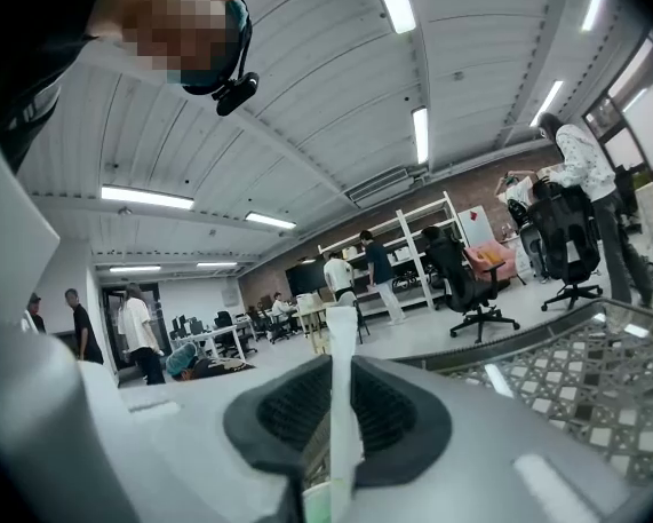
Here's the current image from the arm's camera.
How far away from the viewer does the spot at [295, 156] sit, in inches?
87.1 in
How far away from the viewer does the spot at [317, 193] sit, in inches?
142.6 in
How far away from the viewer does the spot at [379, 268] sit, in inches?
101.9 in
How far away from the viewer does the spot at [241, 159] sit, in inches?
84.3 in
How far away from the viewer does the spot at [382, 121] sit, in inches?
81.1 in
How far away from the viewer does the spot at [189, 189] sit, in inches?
87.7 in
